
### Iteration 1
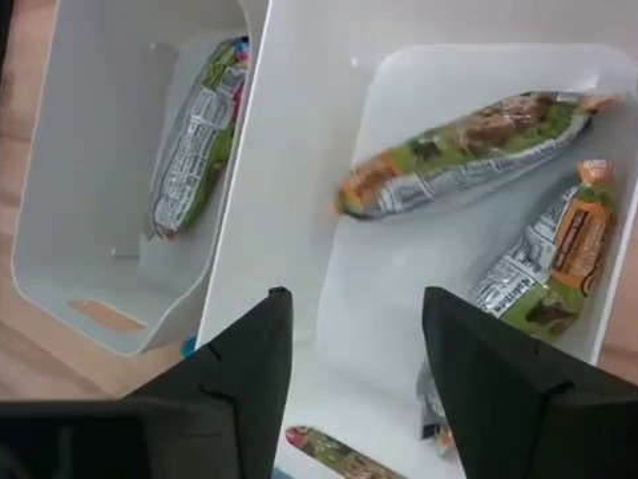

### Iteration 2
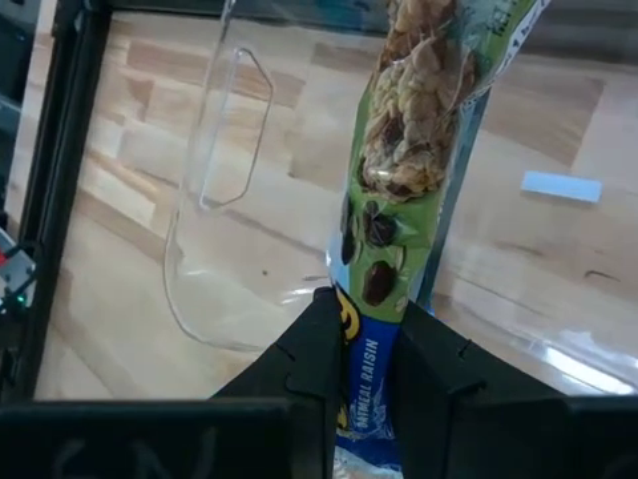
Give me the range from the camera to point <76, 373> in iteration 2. It's 45.9 centimetres away.
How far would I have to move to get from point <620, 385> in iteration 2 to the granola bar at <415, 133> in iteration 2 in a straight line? Roughly 17.1 centimetres in a straight line.
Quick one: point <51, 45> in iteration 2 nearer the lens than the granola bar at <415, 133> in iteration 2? No.
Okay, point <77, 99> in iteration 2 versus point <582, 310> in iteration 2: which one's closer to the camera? Point <582, 310> in iteration 2 is closer.
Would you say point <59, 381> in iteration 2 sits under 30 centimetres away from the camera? No.
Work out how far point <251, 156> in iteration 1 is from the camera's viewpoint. 17.8 centimetres.
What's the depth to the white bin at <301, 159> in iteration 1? Depth: 20.1 centimetres.
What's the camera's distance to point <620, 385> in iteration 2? 17.9 centimetres.
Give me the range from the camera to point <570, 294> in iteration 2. Approximately 19.1 centimetres.
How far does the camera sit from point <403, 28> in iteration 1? Roughly 20.2 centimetres from the viewpoint.
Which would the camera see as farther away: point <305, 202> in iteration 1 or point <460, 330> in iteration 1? It's point <305, 202> in iteration 1.
